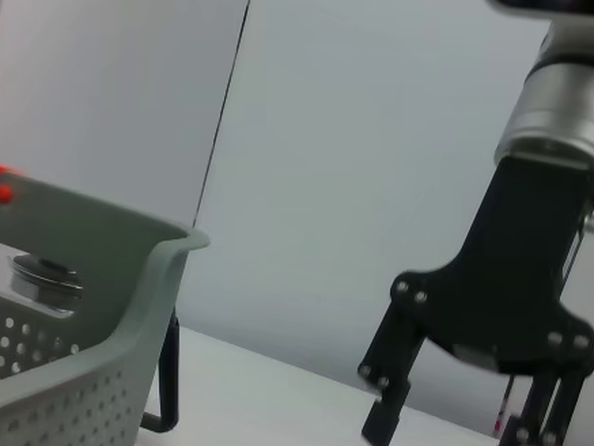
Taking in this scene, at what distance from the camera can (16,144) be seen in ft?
2.10

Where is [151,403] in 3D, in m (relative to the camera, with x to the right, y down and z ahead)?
(-0.115, 0.143, 0.650)

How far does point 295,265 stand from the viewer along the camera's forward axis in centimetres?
94.0

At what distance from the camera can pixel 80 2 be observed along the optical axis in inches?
26.27

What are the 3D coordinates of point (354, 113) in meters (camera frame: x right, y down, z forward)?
(0.063, -0.121, 0.919)

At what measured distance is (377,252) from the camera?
3.018 feet

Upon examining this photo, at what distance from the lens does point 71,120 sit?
697 millimetres

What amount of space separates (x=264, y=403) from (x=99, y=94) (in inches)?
12.35

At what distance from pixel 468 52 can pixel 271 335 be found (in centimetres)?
37.8

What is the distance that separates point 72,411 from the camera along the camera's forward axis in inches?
11.02

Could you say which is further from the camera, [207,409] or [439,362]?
[439,362]

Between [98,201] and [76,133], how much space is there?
1.090 ft

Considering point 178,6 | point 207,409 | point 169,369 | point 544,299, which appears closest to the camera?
point 544,299

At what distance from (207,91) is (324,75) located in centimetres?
13.1

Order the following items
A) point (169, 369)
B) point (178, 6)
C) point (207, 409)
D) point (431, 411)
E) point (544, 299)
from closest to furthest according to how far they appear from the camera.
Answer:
point (544, 299) → point (169, 369) → point (207, 409) → point (178, 6) → point (431, 411)

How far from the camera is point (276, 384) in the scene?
819 mm

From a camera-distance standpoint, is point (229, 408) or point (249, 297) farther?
point (249, 297)

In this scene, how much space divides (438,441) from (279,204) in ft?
1.03

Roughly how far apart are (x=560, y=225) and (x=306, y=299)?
54.8 centimetres

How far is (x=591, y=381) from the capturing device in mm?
876

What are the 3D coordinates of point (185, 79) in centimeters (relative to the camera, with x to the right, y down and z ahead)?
(-11.6, -14.9, 86.0)

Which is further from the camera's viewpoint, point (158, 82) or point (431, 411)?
point (431, 411)

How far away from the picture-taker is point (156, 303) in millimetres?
313
